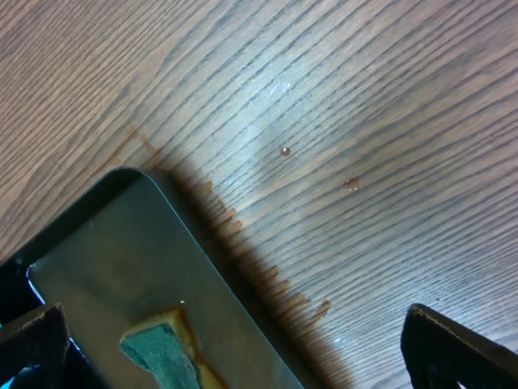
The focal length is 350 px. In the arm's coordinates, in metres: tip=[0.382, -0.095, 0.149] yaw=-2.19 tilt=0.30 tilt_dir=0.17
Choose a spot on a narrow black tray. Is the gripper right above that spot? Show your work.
Narrow black tray: at (107, 249)
Spot straight below the gripper: (282, 196)
Offset right in the picture ≈ -0.139 m
Offset up in the picture ≈ -0.051 m
Picture right, in the arm's axes = (cos(yaw), sin(yaw)) = (cos(-2.19), sin(-2.19)) = (-0.580, -0.814)
Picture up, in the arm's axes = (-sin(yaw), cos(yaw)) = (0.814, -0.580)
Move = offset right · picture right + offset up · picture up = -0.139 · (-0.580, -0.814) + (-0.051) · (0.814, -0.580) = (0.039, 0.143) m
Target = tip + move = (0.382, -0.095) + (0.039, 0.143) = (0.421, 0.048) m
Distance to move = √(0.039² + 0.143²) = 0.148 m
Lined up (within 0.02 m)? 0.148 ≥ 0.02, so no
